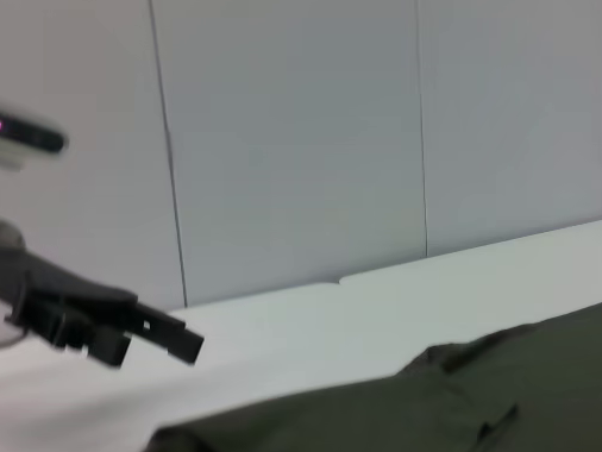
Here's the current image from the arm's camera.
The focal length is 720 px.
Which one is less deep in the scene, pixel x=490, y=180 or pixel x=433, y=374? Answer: pixel x=433, y=374
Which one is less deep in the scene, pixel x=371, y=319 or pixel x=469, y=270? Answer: pixel x=371, y=319
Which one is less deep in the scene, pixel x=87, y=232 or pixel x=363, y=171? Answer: pixel x=87, y=232
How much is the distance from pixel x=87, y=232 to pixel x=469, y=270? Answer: 19.9 in
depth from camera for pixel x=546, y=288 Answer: 34.5 in
